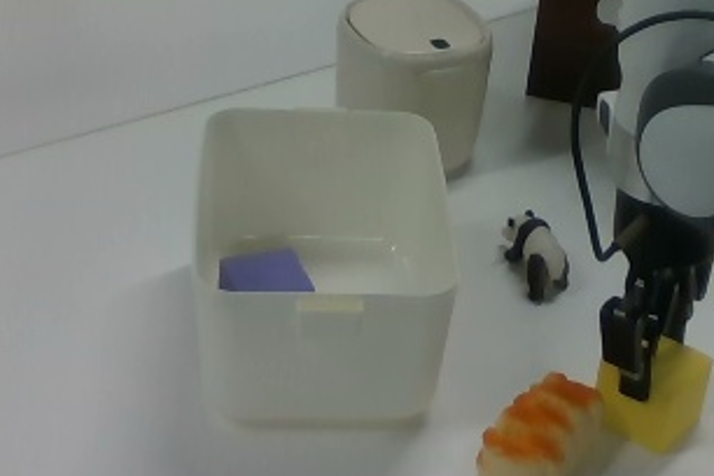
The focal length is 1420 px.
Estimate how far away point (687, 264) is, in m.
0.963
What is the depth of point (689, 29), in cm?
86.1
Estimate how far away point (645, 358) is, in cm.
100.6
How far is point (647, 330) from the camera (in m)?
1.002
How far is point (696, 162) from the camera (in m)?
0.772
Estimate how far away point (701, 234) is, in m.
0.952
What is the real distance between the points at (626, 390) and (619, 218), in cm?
14.1
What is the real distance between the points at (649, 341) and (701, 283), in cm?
8.1
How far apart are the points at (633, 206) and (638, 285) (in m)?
0.062
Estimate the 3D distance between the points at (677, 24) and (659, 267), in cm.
18.5
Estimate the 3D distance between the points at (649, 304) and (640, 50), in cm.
19.5
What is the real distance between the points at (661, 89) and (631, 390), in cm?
31.1
